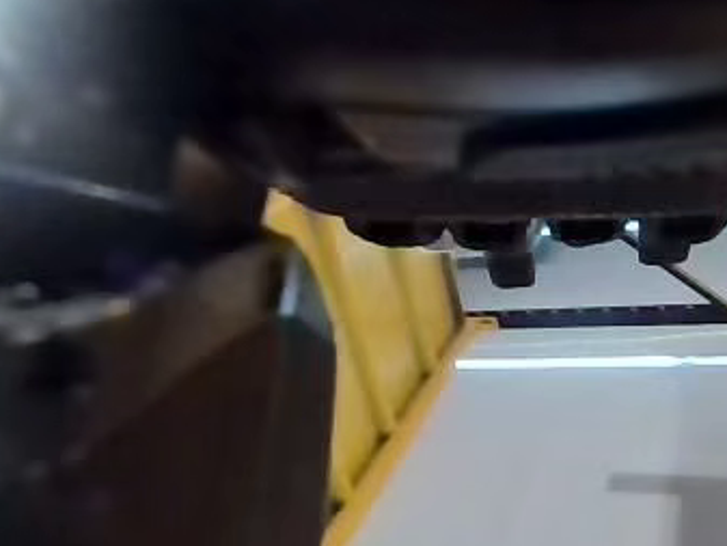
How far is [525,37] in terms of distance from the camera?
0.048 meters

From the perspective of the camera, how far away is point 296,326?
6.6 centimetres

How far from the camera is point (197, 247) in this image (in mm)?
58

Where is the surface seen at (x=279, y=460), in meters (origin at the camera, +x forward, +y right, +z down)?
(0.065, -0.008, 0.019)

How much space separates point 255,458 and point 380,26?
39mm

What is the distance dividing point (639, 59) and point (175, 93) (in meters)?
0.036

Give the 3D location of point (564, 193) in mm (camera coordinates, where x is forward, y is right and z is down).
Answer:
(61, 19, -8)

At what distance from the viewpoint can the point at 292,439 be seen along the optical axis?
0.219ft

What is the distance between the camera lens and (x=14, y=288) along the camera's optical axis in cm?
5.4

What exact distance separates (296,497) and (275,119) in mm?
37

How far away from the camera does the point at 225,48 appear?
0.174 ft

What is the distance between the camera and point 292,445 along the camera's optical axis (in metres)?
0.067

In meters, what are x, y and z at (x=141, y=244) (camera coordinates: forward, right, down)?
(0.057, -0.017, -0.002)

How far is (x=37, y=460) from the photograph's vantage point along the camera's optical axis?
4.5 cm

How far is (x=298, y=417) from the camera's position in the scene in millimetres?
67

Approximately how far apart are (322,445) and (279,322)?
19mm
